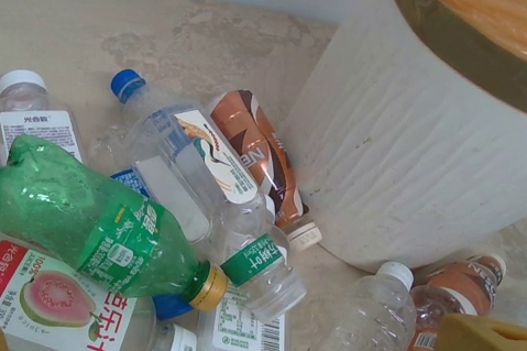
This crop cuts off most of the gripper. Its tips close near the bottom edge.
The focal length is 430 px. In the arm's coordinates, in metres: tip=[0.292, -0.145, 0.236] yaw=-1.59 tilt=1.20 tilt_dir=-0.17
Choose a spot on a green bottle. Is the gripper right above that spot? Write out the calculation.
Green bottle: pixel (102, 222)
Going straight down, the gripper lands: below the image
Offset right in the image ≈ -0.022 m
Offset up in the image ≈ 0.107 m
Image right, in the arm's axes = (cos(yaw), sin(yaw)) = (cos(-1.59), sin(-1.59)) = (-0.019, -1.000)
Image up, in the arm's axes = (-sin(yaw), cos(yaw)) = (1.000, -0.019)
Move = offset right × image right + offset up × image up = -0.022 × (-0.019, -1.000) + 0.107 × (1.000, -0.019) = (0.107, 0.020) m
Goal = tip + move = (0.292, -0.145) + (0.107, 0.020) = (0.399, -0.125) m
Distance to move = √(0.107² + 0.020²) = 0.109 m
Lined up (within 0.02 m)? 0.109 ≥ 0.02, so no
